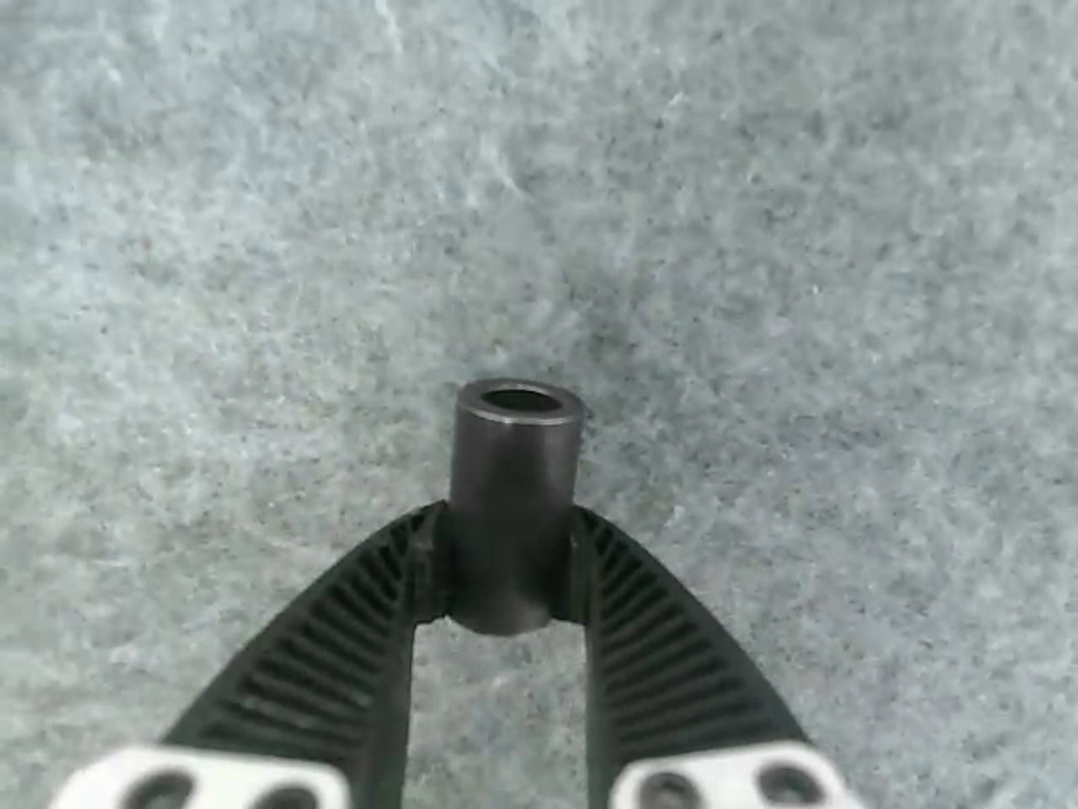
Q1. What would you say the width of the dark sleeve at (514, 491) is, in centimetres?
A1. It's about 2 cm across.

Q2. How long is the dark sleeve at (514, 491), measured along its longest visible side, in centimetres?
A2. My estimate is 4 cm.

Q3. What's the depth to the dark sleeve at (514, 491), in centimetres?
A3. About 11 cm from the camera.

